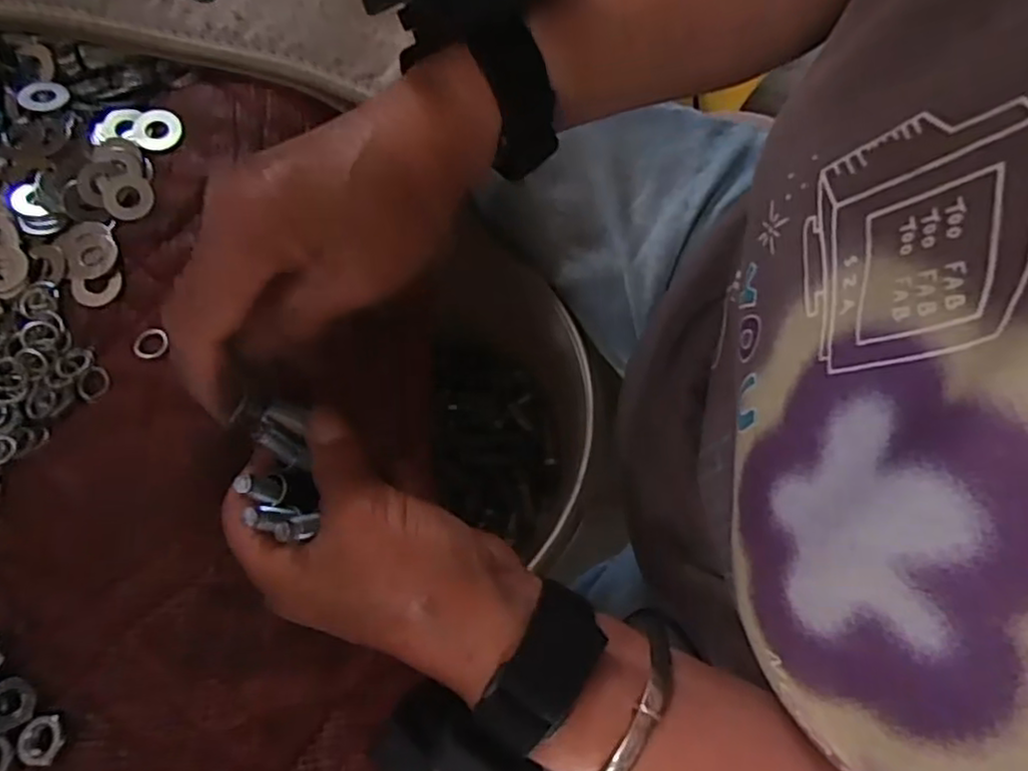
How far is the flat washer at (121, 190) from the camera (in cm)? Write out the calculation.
Edge pixels: (101, 197), (155, 197)
Real size ≈ 2.4 cm
Size in the image = 155 - 101 = 54 px
Focal length ≈ 680 px
Distance = focal length · real size / size in the image = 680 · 2.4 / 54 = 30.2 cm
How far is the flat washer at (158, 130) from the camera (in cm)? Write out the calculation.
Edge pixels: (132, 130), (183, 130)
Real size ≈ 2.4 cm
Size in the image = 183 - 132 = 51 px
Distance = focal length · real size / size in the image = 680 · 2.4 / 51 = 32.0 cm
